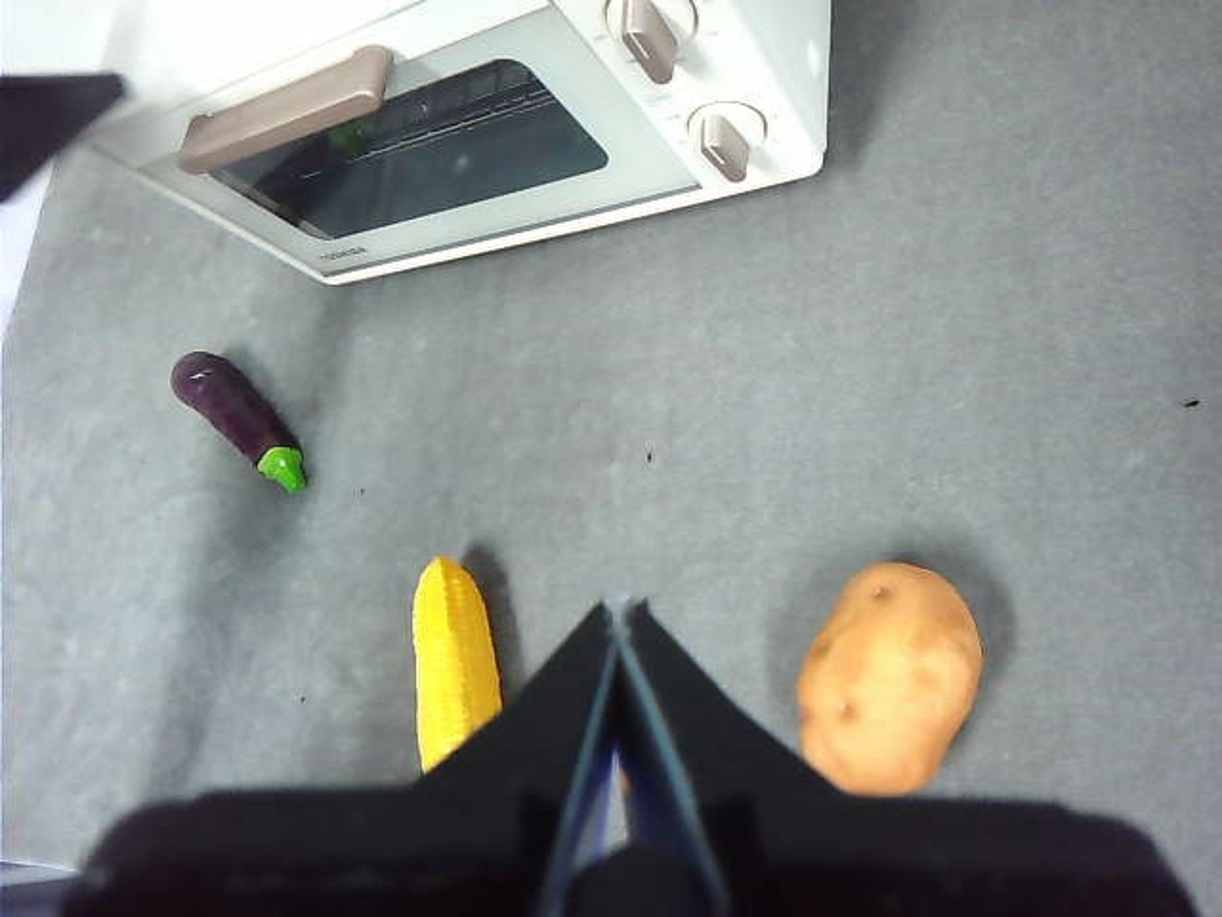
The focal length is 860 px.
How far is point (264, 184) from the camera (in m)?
0.502
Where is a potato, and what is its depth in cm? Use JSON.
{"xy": [888, 679], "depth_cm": 32.6}
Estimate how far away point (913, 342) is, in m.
0.416
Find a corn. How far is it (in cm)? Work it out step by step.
Location: (455, 658)
Opposite edges: (416, 664), (494, 661)
Apparent size = √((494 − 416)² + (664 − 661)²) = 78 px
Actual size ≈ 4.1 cm
Depth = focal length × actual size / apparent size = 860 × 4.1 / 78 = 45.2 cm
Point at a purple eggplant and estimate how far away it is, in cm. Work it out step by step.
Location: (205, 381)
Opposite edges: (227, 439), (263, 399)
Apparent size = √((263 − 227)² + (439 − 399)²) = 54 px
Actual size ≈ 3.7 cm
Depth = focal length × actual size / apparent size = 860 × 3.7 / 54 = 58.9 cm
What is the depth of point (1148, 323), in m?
0.368
